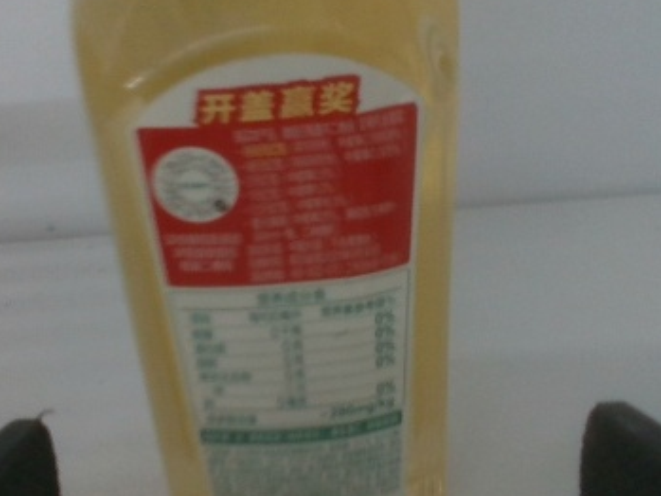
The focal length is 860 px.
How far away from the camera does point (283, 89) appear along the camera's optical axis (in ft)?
0.418

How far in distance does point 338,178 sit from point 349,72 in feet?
0.053

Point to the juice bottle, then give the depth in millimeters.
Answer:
[273, 256], 136 millimeters

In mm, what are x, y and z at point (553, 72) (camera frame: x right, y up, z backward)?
(76, 60, -298)

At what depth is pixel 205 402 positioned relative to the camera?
0.492 ft

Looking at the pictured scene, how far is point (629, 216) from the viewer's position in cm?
31.9

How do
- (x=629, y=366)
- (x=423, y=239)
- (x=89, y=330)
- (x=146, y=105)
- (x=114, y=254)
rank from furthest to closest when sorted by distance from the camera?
(x=114, y=254), (x=89, y=330), (x=629, y=366), (x=423, y=239), (x=146, y=105)

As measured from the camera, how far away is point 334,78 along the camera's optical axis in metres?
0.129

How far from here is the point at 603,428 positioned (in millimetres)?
110

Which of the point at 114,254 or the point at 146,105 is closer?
the point at 146,105

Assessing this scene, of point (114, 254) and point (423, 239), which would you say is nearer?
point (423, 239)

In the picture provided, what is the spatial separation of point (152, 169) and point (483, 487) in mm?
132

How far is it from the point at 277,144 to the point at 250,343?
1.37 inches

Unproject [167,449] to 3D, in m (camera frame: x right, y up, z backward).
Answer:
(-0.032, -0.039, -0.165)

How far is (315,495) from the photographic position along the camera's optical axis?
0.533 feet

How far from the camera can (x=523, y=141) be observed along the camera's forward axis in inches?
12.31

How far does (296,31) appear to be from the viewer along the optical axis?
0.450 feet
